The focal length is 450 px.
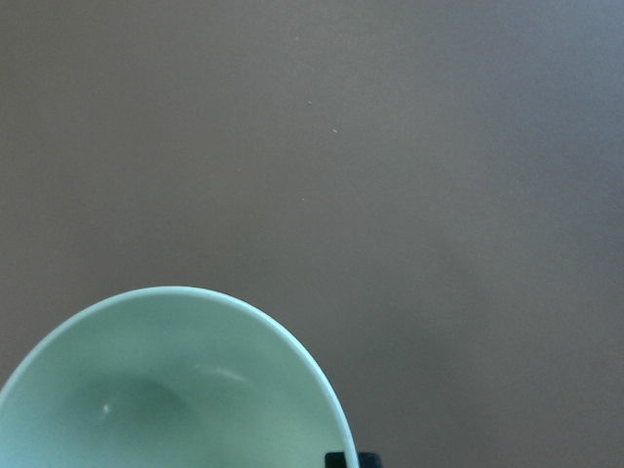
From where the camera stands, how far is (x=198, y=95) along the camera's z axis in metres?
0.272

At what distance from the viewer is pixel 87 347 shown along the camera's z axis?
17.4 centimetres

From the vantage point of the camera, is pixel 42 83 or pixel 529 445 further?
pixel 42 83

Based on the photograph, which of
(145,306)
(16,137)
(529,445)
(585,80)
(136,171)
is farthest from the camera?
(16,137)

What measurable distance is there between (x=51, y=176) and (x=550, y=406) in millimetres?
301

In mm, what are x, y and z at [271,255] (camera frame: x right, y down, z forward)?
(-22, 13, 242)

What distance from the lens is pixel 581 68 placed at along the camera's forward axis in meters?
0.233

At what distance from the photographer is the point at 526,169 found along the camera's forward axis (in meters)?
0.227

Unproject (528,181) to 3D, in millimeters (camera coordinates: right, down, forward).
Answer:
(108, -25, 225)

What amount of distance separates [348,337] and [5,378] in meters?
0.198

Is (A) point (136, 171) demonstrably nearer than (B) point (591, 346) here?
No

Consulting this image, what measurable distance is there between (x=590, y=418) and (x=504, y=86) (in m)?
0.166

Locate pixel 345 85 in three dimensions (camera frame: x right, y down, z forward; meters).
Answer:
(0.018, -0.084, 0.256)

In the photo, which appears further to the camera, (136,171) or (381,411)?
(136,171)

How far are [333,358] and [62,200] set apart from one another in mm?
188

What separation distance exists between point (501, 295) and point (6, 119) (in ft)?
1.049

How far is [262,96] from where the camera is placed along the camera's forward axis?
0.867 ft

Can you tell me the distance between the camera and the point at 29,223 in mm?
274

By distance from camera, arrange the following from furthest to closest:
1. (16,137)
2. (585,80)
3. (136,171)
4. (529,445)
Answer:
(16,137)
(136,171)
(585,80)
(529,445)

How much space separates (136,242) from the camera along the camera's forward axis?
258 millimetres

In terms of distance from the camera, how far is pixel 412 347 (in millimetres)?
218

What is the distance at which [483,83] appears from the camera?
0.792 ft

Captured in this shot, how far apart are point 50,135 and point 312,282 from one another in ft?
0.640
